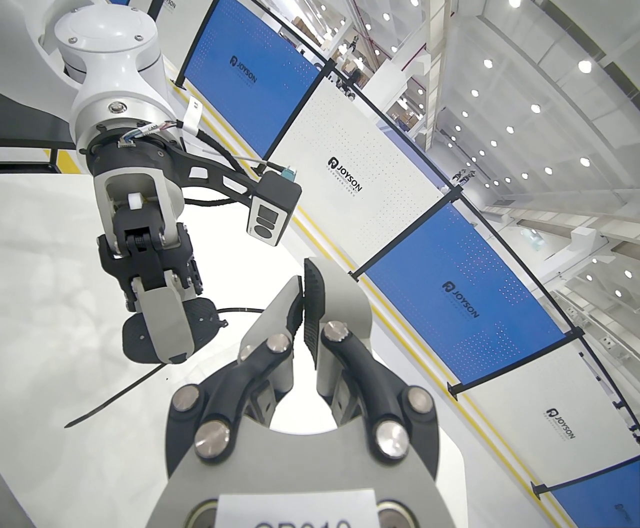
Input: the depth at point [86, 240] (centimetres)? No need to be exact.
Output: About 32 centimetres
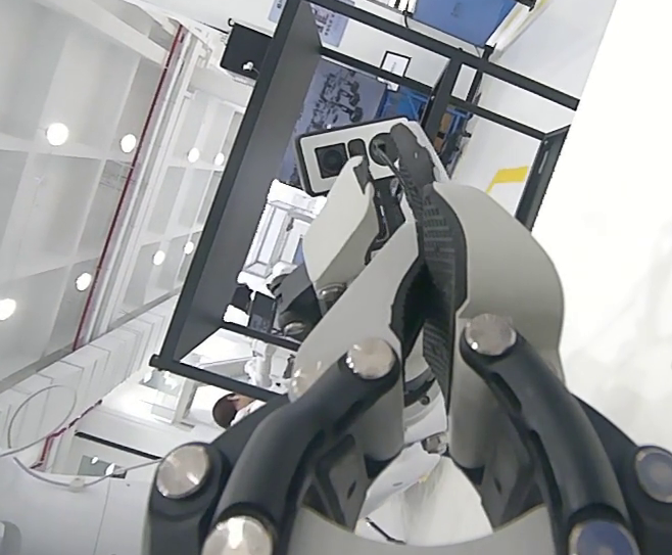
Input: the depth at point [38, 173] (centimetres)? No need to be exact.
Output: About 330 centimetres
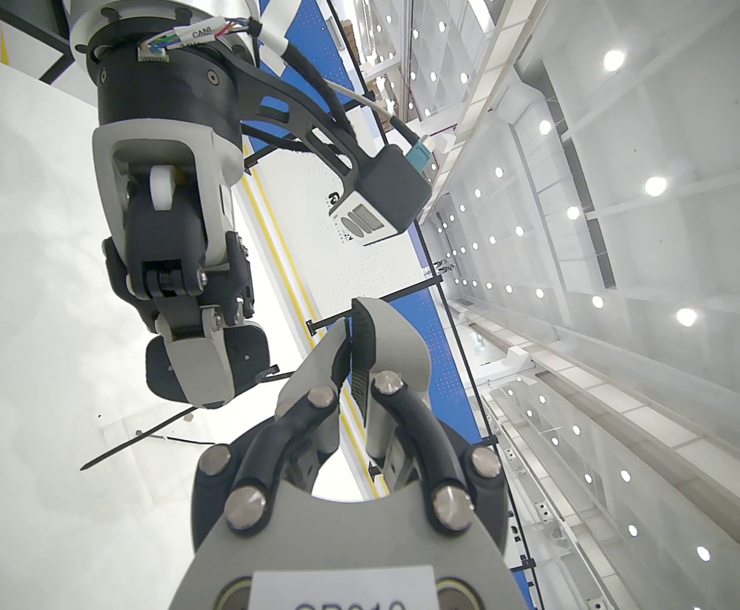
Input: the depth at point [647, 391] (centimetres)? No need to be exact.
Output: About 268 centimetres
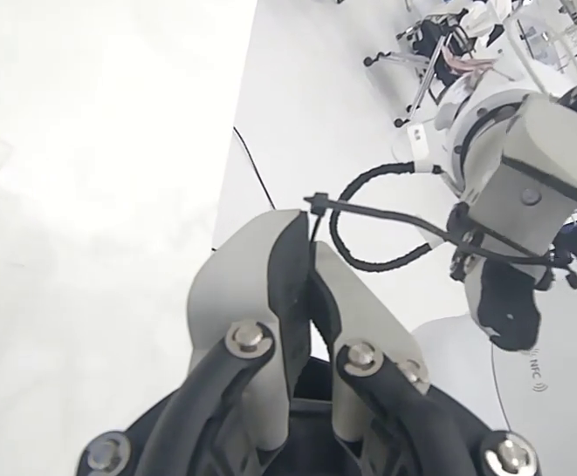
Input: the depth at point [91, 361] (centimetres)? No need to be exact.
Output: About 26 centimetres
